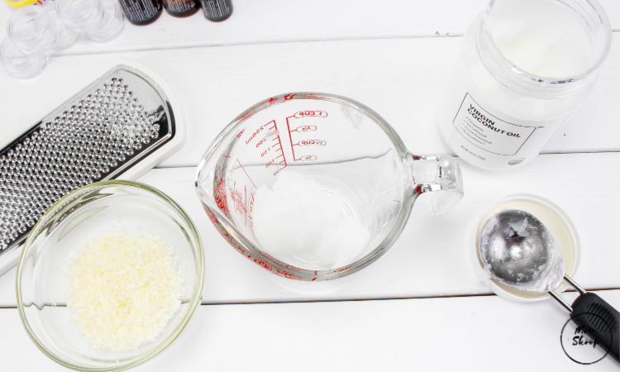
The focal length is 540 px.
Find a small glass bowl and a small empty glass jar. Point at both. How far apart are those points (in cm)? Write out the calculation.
Small glass bowl: pixel (83, 226), depth ~ 30.4 cm
Small empty glass jar: pixel (31, 30), depth ~ 33.2 cm
Gap in the image plane ~ 12.6 cm
Depth gap = 33.2 - 30.4 = 2.8 cm
Total distance = sqrt(gap in the image plane**2 + depth gap**2) = sqrt(12.6**2 + 2.8**2) = 12.9 cm
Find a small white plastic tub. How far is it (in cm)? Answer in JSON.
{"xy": [551, 225], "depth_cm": 29.3}
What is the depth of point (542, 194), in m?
0.301
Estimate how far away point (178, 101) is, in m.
0.316
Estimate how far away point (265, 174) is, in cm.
28.6
